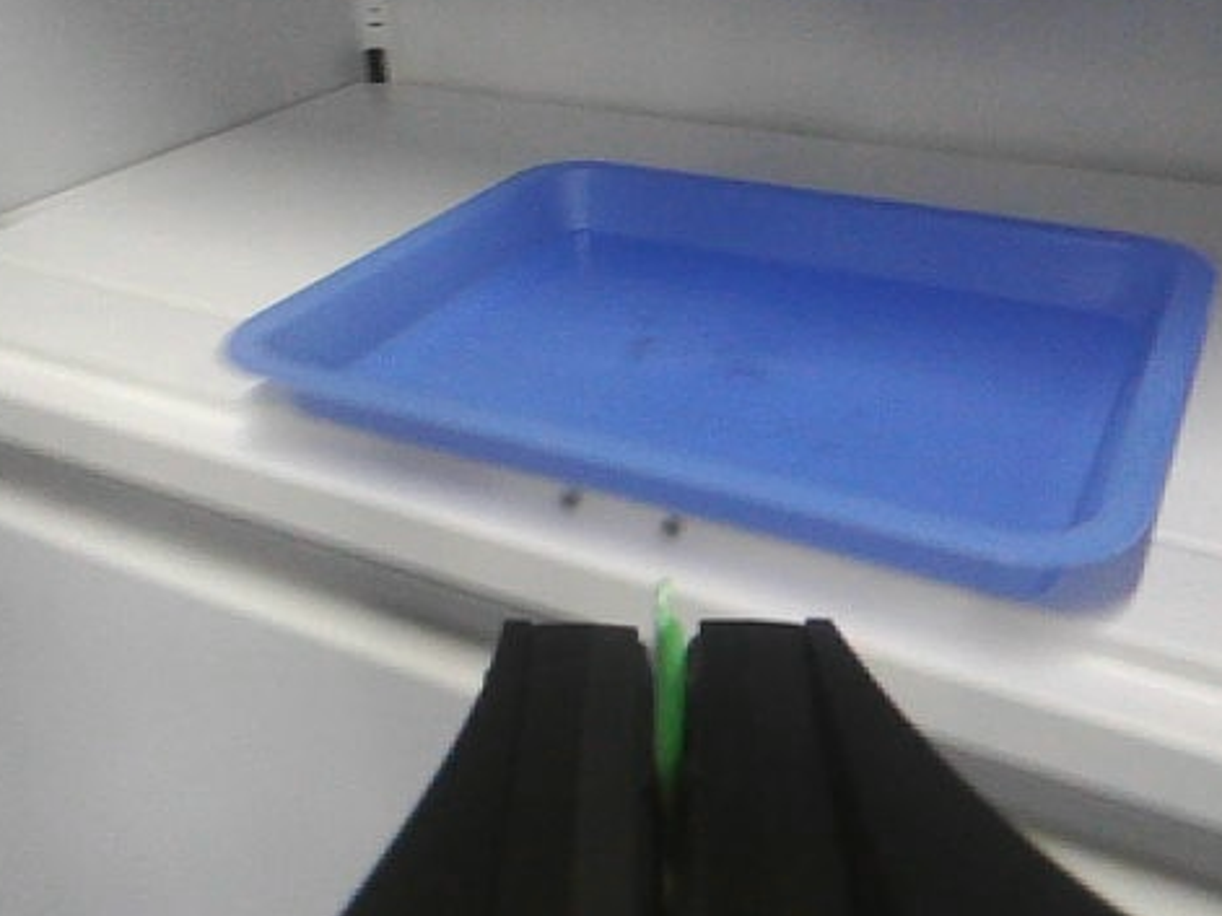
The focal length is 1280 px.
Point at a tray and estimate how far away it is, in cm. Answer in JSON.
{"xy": [940, 393], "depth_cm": 48.0}
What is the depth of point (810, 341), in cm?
52.3
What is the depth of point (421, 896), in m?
0.08
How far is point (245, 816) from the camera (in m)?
0.55
